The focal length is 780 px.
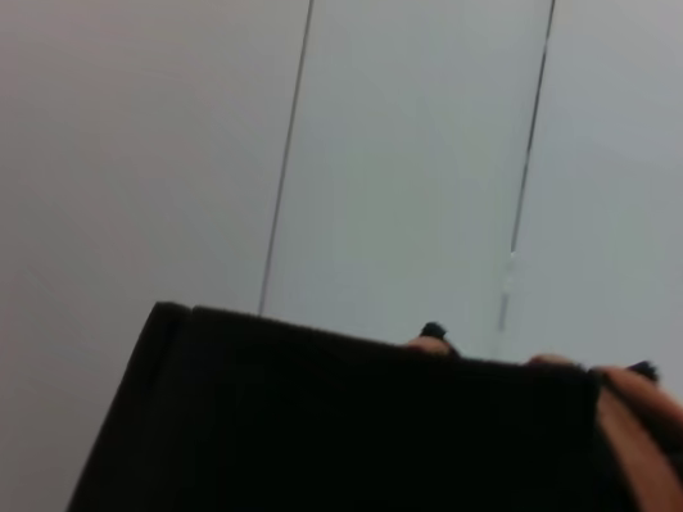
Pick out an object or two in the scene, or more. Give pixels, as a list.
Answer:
- bag (360, 447)

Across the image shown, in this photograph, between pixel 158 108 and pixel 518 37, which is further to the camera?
pixel 518 37

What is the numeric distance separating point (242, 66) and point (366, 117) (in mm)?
146

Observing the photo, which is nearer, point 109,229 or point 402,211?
point 109,229

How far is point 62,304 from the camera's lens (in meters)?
0.422

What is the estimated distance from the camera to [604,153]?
85.0 centimetres

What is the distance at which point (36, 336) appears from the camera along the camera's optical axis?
41.2 cm

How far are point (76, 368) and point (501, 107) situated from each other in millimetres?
548

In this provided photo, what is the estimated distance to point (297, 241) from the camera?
0.575 m

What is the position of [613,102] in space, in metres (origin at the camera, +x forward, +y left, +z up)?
(0.854, -0.294, 0.168)

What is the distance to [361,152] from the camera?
24.79 inches

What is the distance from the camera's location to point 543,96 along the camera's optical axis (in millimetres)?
876

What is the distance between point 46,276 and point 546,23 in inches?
26.07

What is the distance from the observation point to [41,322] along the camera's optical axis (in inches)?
16.31

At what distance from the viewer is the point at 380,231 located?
26.05 inches

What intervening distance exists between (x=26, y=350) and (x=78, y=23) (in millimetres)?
174

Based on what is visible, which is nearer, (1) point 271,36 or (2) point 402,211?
(1) point 271,36

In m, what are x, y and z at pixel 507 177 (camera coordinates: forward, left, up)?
(0.852, -0.181, 0.085)
